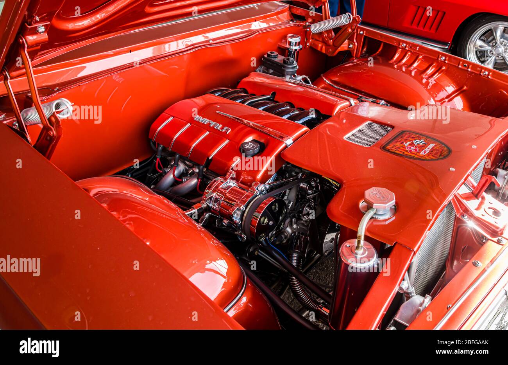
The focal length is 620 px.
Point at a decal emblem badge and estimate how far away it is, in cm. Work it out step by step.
Position in the image: (417, 147)
Edges: (386, 142), (451, 151)
Apparent span = √((451 - 386)² + (151 - 142)²) = 66 px
Real span ≈ 17.3 cm
Distance = focal length × real span / apparent span = 620 × 17.3 / 66 = 162.5 cm
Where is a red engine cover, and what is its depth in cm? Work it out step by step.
Position in the image: (225, 135)
Edges: (154, 123), (289, 144)
Apparent span = √((289 - 154)² + (144 - 123)²) = 137 px
Real span ≈ 40.0 cm
Distance = focal length × real span / apparent span = 620 × 40.0 / 137 = 181.0 cm
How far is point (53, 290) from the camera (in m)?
1.205
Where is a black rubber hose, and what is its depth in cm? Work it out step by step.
Position in the image: (277, 299)
Edges: (238, 261), (318, 329)
Apparent span = √((318 - 238)² + (329 - 261)²) = 105 px
Real span ≈ 27.0 cm
Distance = focal length × real span / apparent span = 620 × 27.0 / 105 = 159.4 cm
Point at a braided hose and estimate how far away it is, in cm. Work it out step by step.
Position in the image: (300, 288)
Edges: (290, 251), (311, 310)
Apparent span = √((311 - 290)² + (310 - 251)²) = 63 px
Real span ≈ 16.8 cm
Distance = focal length × real span / apparent span = 620 × 16.8 / 63 = 165.3 cm
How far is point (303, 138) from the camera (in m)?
1.720
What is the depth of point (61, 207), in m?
1.325
